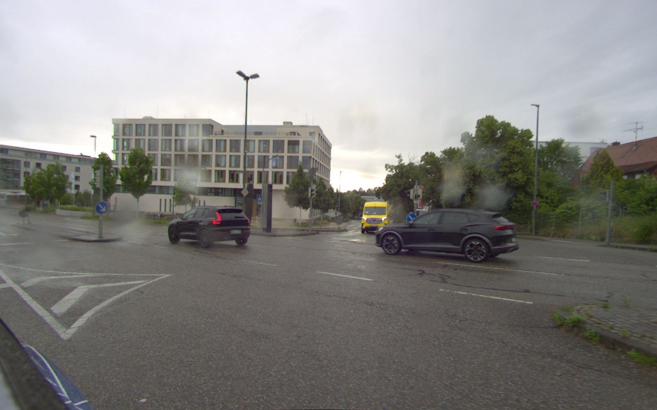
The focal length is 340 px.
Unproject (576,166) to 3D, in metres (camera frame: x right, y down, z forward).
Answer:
(37.97, -5.49, 51.18)

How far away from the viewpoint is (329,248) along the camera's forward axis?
541 inches

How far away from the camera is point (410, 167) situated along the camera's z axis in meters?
73.0

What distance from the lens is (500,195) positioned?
108 feet

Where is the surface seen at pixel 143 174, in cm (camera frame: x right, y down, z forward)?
(-2002, -319, 3797)

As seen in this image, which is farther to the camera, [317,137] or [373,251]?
[317,137]

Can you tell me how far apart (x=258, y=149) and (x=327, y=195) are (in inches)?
943

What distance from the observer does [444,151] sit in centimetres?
5084

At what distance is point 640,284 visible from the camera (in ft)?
22.1

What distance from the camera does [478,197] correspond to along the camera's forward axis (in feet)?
110

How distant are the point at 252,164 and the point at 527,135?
54407 mm

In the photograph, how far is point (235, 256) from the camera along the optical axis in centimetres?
1136

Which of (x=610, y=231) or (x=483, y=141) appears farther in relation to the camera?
(x=483, y=141)

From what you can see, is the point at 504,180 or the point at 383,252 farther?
the point at 504,180

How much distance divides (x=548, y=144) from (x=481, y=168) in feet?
94.9

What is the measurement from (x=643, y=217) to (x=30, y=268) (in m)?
30.3

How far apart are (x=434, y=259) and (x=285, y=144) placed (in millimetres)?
64527

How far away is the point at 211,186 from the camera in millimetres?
75001

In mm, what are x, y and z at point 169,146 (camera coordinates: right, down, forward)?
(-34663, -12517, 76823)

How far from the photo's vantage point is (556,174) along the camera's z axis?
145 ft

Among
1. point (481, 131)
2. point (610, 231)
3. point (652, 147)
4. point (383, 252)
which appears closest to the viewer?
point (383, 252)

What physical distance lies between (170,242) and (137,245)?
1.72 m

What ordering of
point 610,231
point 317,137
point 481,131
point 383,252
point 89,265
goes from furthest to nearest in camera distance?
1. point 317,137
2. point 481,131
3. point 610,231
4. point 383,252
5. point 89,265
